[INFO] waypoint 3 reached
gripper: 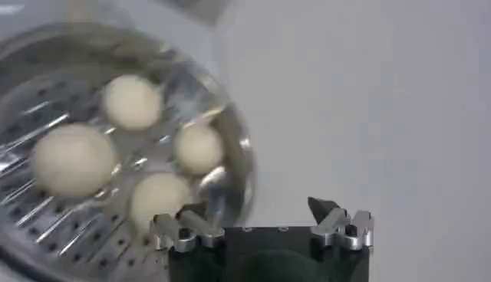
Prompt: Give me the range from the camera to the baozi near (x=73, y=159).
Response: Approximately 23.5 centimeters

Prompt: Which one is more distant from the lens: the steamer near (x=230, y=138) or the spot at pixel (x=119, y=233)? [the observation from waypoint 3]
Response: The steamer near (x=230, y=138)

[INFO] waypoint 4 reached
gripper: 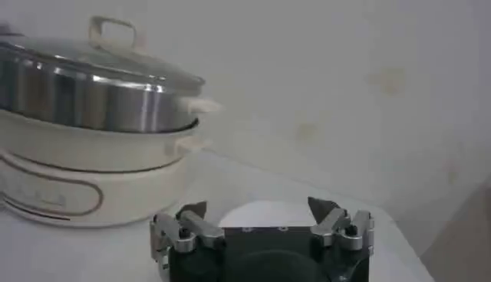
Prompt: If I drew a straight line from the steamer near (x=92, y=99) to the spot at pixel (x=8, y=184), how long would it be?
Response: Approximately 15.3 centimeters

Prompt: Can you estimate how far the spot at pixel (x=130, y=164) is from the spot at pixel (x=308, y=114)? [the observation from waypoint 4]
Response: Approximately 46.1 centimeters

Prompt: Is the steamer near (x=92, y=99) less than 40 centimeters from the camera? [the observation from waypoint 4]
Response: Yes

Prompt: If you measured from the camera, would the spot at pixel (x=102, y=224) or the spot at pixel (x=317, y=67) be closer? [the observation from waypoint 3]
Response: The spot at pixel (x=102, y=224)

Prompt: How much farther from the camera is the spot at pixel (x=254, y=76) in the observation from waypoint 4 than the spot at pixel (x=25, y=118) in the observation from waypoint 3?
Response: 39.9 centimeters

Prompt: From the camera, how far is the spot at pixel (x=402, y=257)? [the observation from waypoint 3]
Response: Approximately 35.7 centimeters

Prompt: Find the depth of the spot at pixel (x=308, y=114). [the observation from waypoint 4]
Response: Approximately 65.2 centimeters

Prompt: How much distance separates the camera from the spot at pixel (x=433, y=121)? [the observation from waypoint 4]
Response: Approximately 59.2 centimeters

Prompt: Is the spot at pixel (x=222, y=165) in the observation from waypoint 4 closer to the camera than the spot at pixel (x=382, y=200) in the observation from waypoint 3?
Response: No

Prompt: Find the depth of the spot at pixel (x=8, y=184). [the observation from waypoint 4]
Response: Approximately 30.2 centimeters

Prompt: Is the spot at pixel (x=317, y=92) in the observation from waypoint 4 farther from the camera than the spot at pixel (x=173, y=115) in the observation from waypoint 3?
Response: Yes

